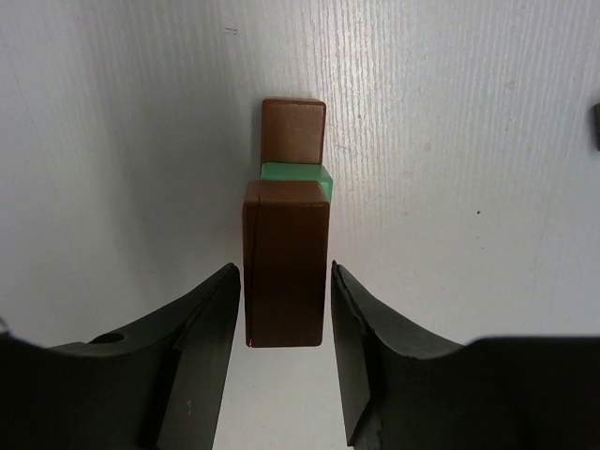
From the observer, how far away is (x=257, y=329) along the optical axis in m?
0.14

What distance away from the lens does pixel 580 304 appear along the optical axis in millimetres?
256

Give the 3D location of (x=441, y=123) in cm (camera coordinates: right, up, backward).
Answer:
(7.8, 6.0, -20.3)

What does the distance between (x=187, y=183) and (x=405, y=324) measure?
0.16 metres

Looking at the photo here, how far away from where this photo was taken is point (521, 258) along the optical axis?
0.24 metres

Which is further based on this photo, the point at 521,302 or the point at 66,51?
the point at 521,302

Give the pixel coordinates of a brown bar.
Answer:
[286,267]

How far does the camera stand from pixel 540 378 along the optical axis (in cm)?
3.2

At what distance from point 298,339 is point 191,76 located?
0.14 meters

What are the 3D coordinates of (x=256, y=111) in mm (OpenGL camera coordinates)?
(-23, 63, -194)

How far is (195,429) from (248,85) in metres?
0.16

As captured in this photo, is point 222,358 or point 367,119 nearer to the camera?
point 222,358

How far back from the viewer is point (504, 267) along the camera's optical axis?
9.50 inches

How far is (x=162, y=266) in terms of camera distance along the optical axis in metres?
0.23

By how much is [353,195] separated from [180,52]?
0.390 feet

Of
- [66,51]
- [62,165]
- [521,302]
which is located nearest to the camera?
[66,51]

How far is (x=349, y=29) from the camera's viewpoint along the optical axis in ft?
0.60

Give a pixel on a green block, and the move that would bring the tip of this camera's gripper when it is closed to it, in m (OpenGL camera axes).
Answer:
(294, 172), offset (0.004, 0.043, -0.017)

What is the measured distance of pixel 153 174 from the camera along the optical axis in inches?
8.01
